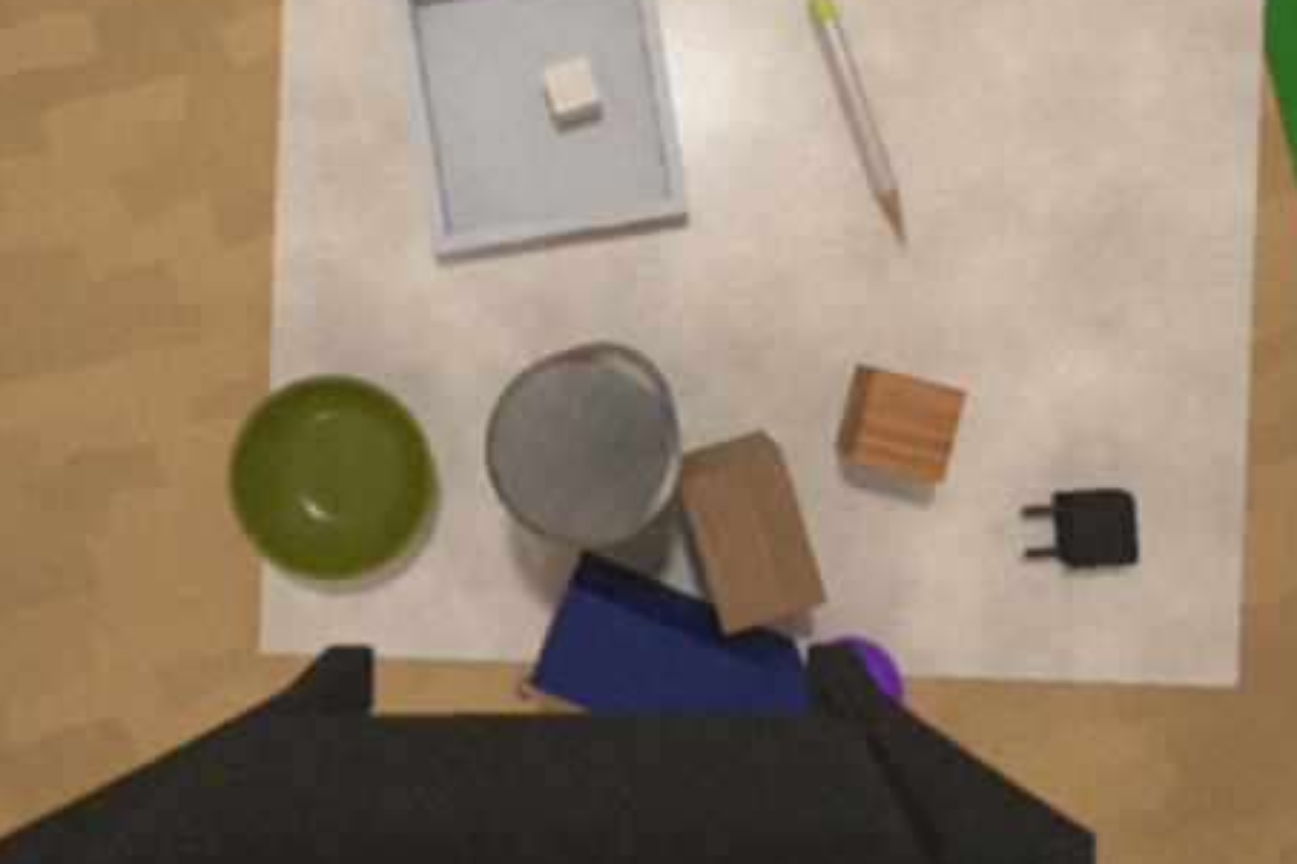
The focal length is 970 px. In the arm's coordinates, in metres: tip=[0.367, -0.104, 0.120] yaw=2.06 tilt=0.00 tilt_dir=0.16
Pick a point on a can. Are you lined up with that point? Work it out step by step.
Can: at (583, 446)
Spot straight below the gripper: (624, 489)
Error right in the image ≈ -0.013 m
Error up in the image ≈ 0.015 m
Image right, in the arm's axes = (cos(yaw), sin(yaw)) = (cos(2.06), sin(2.06)) = (-0.470, 0.883)
Image up, in the arm's axes = (-sin(yaw), cos(yaw)) = (-0.883, -0.470)
Move = error right × image right + error up × image up = -0.013 × (-0.470, 0.883) + 0.015 × (-0.883, -0.470) = (-0.007, -0.019) m
New position = tip + move = (0.367, -0.104) + (-0.007, -0.019) = (0.360, -0.123) m
Distance to move = √((-0.007)² + (-0.019)²) = 0.02025 m
Lined up (within 0.02 m)? 0.02025 ≥ 0.02, so no
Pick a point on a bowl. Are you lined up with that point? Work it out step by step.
Bowl: at (331, 477)
Spot straight below the gripper: (624, 489)
Error right in the image ≈ -0.136 m
Error up in the image ≈ -0.015 m
Image right, in the arm's axes = (cos(yaw), sin(yaw)) = (cos(2.06), sin(2.06)) = (-0.470, 0.883)
Image up, in the arm's axes = (-sin(yaw), cos(yaw)) = (-0.883, -0.470)
Move = error right × image right + error up × image up = -0.136 × (-0.470, 0.883) + (-0.015) × (-0.883, -0.470) = (0.077, -0.113) m
New position = tip + move = (0.367, -0.104) + (0.077, -0.113) = (0.444, -0.217) m
Distance to move = √(0.077² + (-0.113)²) = 0.137 m
Lined up (within 0.02 m)? 0.137 ≥ 0.02, so no
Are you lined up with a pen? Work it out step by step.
Pen: at (856, 104)
Spot straight below the gripper: (624, 489)
Error right in the image ≈ 0.101 m
Error up in the image ≈ 0.151 m
Image right, in the arm's axes = (cos(yaw), sin(yaw)) = (cos(2.06), sin(2.06)) = (-0.470, 0.883)
Image up, in the arm's axes = (-sin(yaw), cos(yaw)) = (-0.883, -0.470)
Move = error right × image right + error up × image up = 0.101 × (-0.470, 0.883) + 0.151 × (-0.883, -0.470) = (-0.181, 0.018) m
New position = tip + move = (0.367, -0.104) + (-0.181, 0.018) = (0.186, -0.086) m
Distance to move = √((-0.181)² + 0.018²) = 0.182 m
Lined up (within 0.02 m)? 0.182 ≥ 0.02, so no
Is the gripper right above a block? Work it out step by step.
Block: at (750, 532)
Spot straight below the gripper: (624, 489)
Error right in the image ≈ 0.047 m
Error up in the image ≈ -0.026 m
Image right, in the arm's axes = (cos(yaw), sin(yaw)) = (cos(2.06), sin(2.06)) = (-0.470, 0.883)
Image up, in the arm's axes = (-sin(yaw), cos(yaw)) = (-0.883, -0.470)
Move = error right × image right + error up × image up = 0.047 × (-0.470, 0.883) + (-0.026) × (-0.883, -0.470) = (0.001, 0.054) m
New position = tip + move = (0.367, -0.104) + (0.001, 0.054) = (0.368, -0.050) m
Distance to move = √(0.001² + 0.054²) = 0.054 m
Lined up (within 0.02 m)? 0.054 ≥ 0.02, so no
